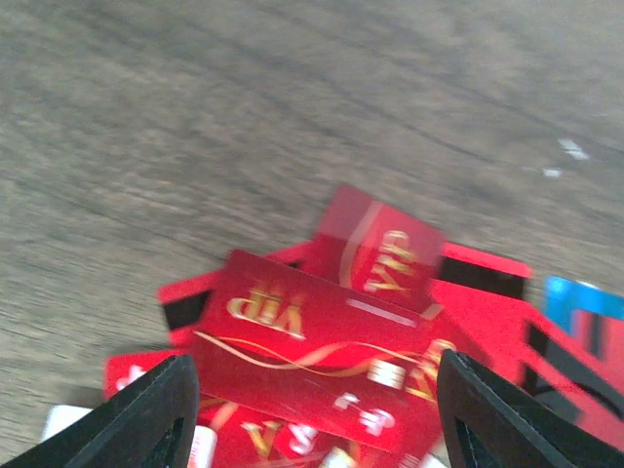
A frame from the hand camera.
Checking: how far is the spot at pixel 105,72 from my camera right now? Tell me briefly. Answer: Somewhere near 15.4 centimeters.
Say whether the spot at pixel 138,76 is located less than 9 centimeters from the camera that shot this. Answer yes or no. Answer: no
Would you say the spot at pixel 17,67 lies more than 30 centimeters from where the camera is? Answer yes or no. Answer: no
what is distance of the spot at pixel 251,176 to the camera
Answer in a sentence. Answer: It's 16.0 centimeters away.
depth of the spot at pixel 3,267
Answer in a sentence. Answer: The spot at pixel 3,267 sits about 13.6 centimeters away.
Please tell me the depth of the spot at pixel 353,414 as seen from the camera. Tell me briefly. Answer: 14.5 centimeters from the camera.
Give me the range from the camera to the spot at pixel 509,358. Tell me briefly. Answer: Roughly 16.9 centimeters from the viewpoint.
